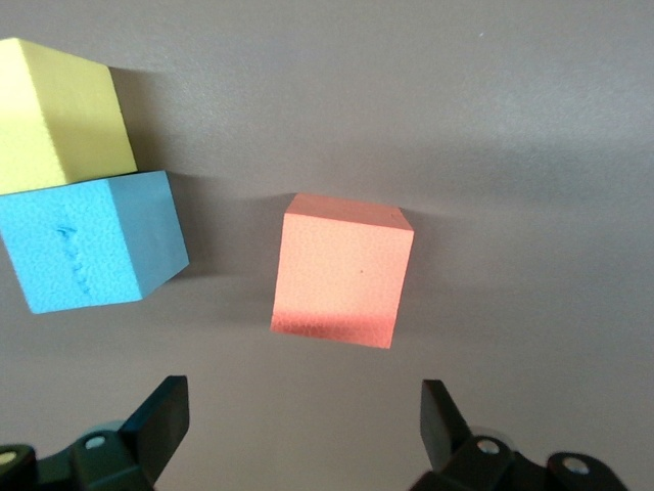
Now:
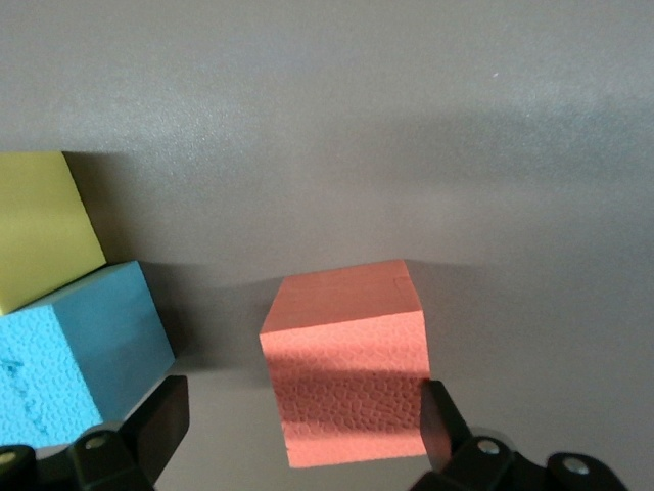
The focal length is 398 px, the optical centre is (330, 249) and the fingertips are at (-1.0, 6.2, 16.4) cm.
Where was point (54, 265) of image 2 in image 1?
[100, 158]
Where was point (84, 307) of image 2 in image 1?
[129, 190]
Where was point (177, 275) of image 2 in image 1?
[197, 186]
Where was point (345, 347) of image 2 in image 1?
[347, 243]
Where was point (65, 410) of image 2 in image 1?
[108, 274]
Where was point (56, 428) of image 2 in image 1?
[98, 289]
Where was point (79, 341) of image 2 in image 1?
[124, 215]
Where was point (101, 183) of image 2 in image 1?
[139, 99]
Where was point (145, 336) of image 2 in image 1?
[169, 233]
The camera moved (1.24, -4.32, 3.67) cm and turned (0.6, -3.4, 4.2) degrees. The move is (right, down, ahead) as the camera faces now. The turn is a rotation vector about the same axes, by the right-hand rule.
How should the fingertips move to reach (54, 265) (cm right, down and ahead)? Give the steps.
Match in image 1: (100, 158)
Lens distortion: small
Without the rotation = (100, 158) rotated by (-0.6, 3.4, -4.2) degrees = (125, 181)
Disparity in y = 181 - 265 = -84 px
Pixels from centre = 181 - 249 = -68 px
Depth = (focal length * move down - pixels from centre * move ahead) / disparity = (398 * (-4.32) - (-68) * 3.67) / (-84) = (-1719.36 - (-249.56)) / (-84) = -1469.8 / (-84) = 17.5 cm
Right of the camera ≈ -12.3 cm
Down from the camera ≈ 0.7 cm
Offset = (right, down, depth) - fingertips = (-12.3, 0.7, 17.5) - (-1.0, 6.2, 16.4) = (-11.3, -5.5, 1.1) cm
If I closed now, would that point be between the fingertips? no
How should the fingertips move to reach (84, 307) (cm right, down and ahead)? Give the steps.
Match in image 1: (129, 190)
Lens distortion: small
Without the rotation = (129, 190) rotated by (-0.6, 3.4, -4.2) degrees = (155, 209)
Disparity in y = 209 - 307 = -98 px
Pixels from centre = 209 - 249 = -40 px
Depth = (focal length * move down - pixels from centre * move ahead) / disparity = (398 * (-4.32) - (-40) * 3.67) / (-98) = (-1719.36 - (-146.8)) / (-98) = -1572.56 / (-98) = 16.0 cm
Right of the camera = (x - centre x) * depth / focal length = (84 - 330) * 16.0 / 398 = -9.9 cm
Down from the camera = (y - centre y) * depth / focal length = (307 - 249) * 16.0 / 398 = 2.3 cm
Offset = (right, down, depth) - fingertips = (-9.9, 2.3, 16.0) - (-1.0, 6.2, 16.4) = (-8.9, -3.9, -0.4) cm
If I closed now, would that point be between the fingertips? no
